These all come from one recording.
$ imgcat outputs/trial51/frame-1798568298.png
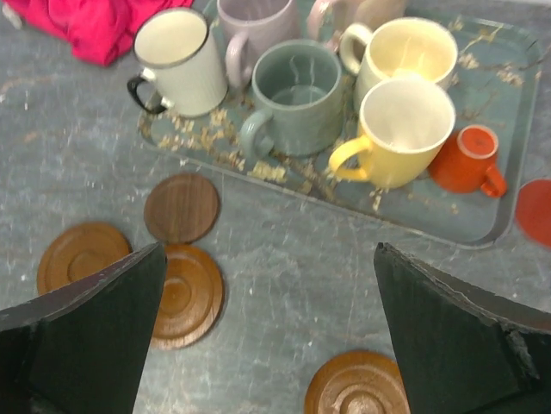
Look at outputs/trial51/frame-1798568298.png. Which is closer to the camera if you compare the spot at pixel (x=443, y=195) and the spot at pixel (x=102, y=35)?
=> the spot at pixel (x=443, y=195)
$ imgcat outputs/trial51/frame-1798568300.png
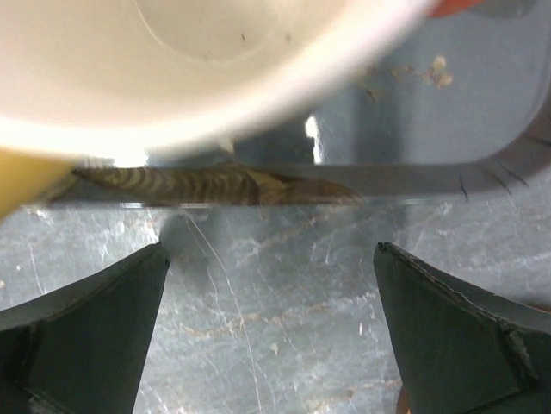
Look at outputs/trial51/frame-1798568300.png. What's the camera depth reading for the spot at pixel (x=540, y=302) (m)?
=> roughly 0.166 m
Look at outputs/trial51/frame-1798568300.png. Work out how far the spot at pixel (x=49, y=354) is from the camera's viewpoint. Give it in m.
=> roughly 0.072 m
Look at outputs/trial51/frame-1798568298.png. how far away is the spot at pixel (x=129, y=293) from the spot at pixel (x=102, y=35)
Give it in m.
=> roughly 0.519 m
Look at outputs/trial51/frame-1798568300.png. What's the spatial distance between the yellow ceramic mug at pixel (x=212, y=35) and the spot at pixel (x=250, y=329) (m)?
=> roughly 0.120 m
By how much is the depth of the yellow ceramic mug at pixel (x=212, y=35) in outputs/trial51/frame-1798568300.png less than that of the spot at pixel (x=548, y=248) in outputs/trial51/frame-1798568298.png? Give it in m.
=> 0.247 m
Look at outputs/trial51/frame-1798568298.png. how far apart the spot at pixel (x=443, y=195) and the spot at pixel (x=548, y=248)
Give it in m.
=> roughly 0.113 m
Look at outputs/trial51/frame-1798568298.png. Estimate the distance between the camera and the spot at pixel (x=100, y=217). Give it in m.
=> roughly 0.445 m
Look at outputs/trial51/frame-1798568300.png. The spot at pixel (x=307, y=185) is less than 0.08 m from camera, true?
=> nope
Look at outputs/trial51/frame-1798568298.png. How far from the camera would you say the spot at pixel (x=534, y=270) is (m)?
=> roughly 0.371 m
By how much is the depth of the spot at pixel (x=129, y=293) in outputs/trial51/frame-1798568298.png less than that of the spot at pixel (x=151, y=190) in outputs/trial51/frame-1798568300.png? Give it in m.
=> 0.025 m
